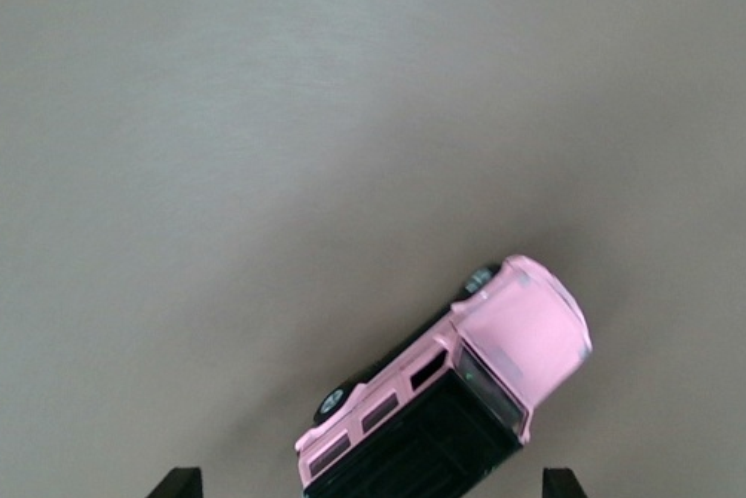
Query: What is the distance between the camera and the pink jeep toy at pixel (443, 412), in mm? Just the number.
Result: 203
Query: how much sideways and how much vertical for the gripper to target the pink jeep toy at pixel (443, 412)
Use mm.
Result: right: 22; up: 6
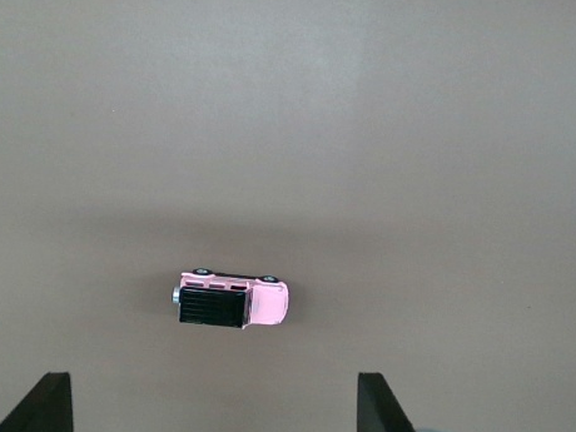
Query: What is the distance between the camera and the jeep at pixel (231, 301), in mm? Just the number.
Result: 535
